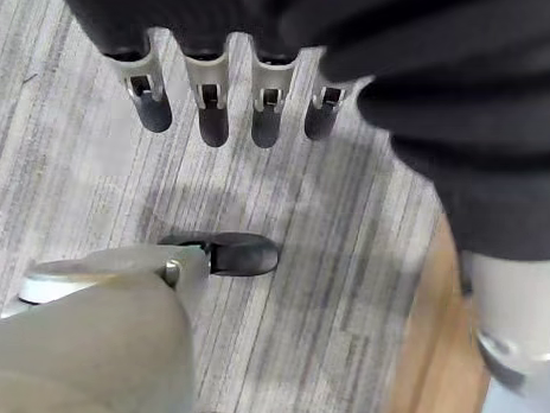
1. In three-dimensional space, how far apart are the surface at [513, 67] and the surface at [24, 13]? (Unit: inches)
26.8
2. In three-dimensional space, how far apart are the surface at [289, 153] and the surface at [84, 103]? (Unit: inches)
12.6
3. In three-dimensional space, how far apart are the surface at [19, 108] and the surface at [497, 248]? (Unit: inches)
25.2
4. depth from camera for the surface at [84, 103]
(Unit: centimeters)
54.7
